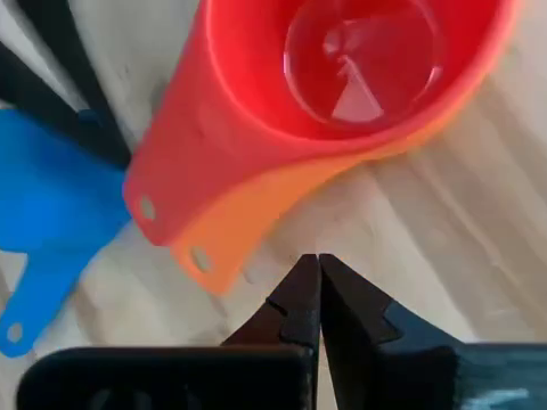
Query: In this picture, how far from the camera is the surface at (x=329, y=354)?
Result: Approximately 8.9 centimetres.
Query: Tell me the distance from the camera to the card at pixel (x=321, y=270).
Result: I can't tell, because I don't see any card.
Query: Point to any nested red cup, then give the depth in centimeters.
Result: (x=359, y=68), 14.3 centimetres
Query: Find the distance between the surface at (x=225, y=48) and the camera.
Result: Approximately 11.4 centimetres.
